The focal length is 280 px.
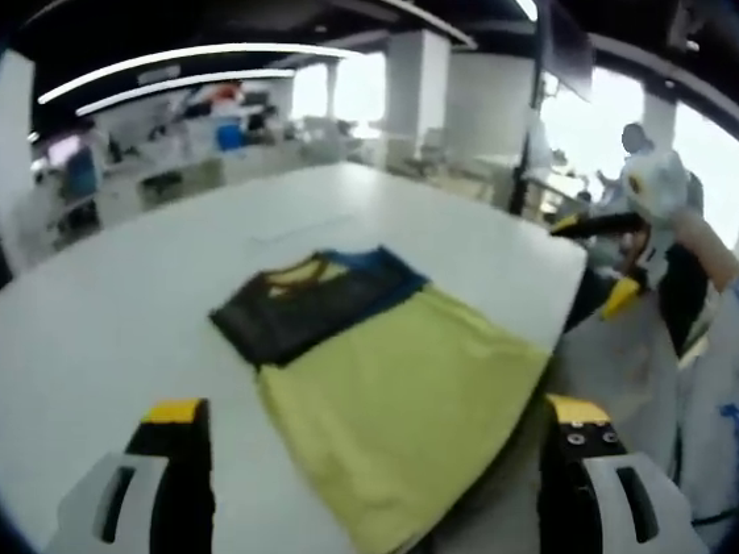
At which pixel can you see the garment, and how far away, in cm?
(376, 371), 31.9 cm

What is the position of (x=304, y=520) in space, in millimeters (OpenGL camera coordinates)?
(-57, -208, -168)

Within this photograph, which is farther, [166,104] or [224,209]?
[166,104]

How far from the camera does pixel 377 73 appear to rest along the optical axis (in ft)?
13.28

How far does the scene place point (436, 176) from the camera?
3.81 meters

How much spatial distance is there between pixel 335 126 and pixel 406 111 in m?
2.35

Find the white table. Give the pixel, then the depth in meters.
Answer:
(138, 305), 0.380 meters

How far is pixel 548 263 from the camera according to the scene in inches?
22.97

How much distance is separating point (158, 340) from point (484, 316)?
501 millimetres

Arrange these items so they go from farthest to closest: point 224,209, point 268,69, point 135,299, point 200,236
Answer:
1. point 268,69
2. point 224,209
3. point 200,236
4. point 135,299

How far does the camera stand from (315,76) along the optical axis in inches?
179.53

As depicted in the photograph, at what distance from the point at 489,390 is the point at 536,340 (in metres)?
0.14

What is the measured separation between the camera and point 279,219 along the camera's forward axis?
2.295 ft

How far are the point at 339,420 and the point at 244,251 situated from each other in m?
0.42

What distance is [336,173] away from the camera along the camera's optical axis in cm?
116.8

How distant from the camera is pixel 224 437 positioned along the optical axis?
22.8 cm

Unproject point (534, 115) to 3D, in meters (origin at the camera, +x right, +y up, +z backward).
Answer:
(0.616, 0.618, -0.796)

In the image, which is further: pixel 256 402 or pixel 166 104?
pixel 166 104

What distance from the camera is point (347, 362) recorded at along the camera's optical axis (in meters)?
0.33
